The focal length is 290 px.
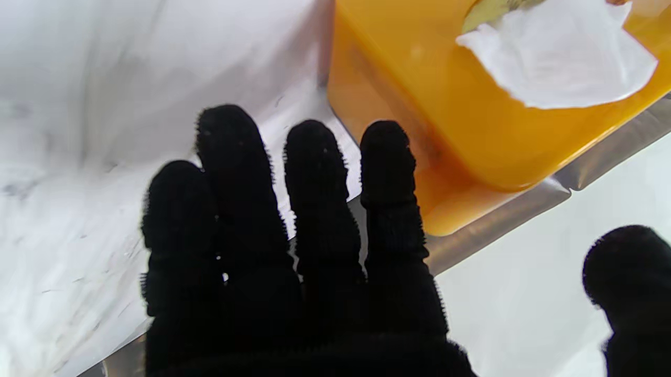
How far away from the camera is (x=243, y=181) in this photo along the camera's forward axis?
9.2 centimetres

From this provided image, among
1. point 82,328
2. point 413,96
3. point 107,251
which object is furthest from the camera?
point 82,328

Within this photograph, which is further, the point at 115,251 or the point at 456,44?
the point at 115,251

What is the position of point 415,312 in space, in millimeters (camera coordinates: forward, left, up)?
(86, -24, -37)

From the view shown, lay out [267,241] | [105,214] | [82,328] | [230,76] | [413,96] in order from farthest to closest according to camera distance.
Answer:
[82,328]
[105,214]
[230,76]
[413,96]
[267,241]

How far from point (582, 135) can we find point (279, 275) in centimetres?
12.0

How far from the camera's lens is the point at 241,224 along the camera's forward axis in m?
0.087

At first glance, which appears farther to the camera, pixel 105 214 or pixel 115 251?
pixel 115 251

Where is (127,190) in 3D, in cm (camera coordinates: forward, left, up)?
(15.8, 11.5, 0.0)

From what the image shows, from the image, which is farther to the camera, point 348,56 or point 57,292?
point 57,292

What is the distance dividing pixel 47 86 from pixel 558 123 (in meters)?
0.179

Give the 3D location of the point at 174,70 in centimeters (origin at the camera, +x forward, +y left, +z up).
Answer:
(11.3, 6.4, 4.7)

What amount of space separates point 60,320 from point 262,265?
0.304 metres

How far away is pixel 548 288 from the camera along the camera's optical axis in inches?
16.90

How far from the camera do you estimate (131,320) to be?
393 millimetres

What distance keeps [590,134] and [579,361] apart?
0.472 meters

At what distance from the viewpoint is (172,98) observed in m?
0.124

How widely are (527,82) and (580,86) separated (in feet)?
0.054

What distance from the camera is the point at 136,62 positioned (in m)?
0.102

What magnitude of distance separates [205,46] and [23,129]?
0.071 meters

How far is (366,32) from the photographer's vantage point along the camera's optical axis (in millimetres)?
113

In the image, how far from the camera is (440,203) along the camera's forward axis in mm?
131

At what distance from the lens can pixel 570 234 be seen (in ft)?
1.453
